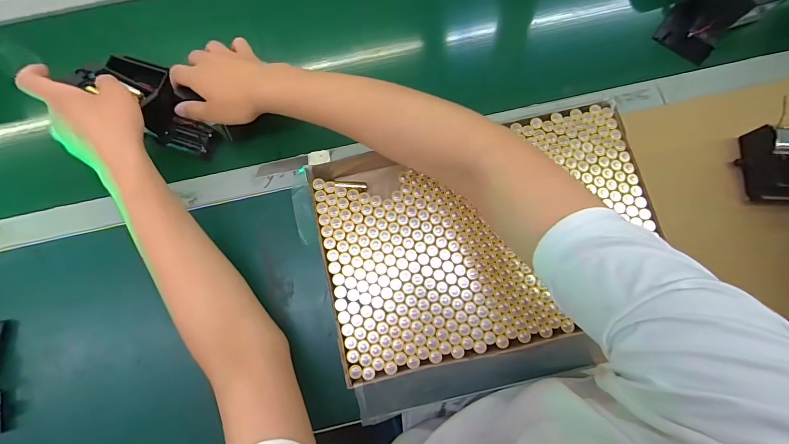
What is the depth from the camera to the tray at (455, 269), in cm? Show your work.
Edges: (326, 281), (651, 208)
Actual size across the line of sight ~ 39.8 cm
Size in the image = sqrt((651 - 326)**2 + (281 - 208)**2) = 333 px
Focal length ~ 360 px
Depth = focal length * actual size / size in the image = 360 * 39.8 / 333 = 43.0 cm
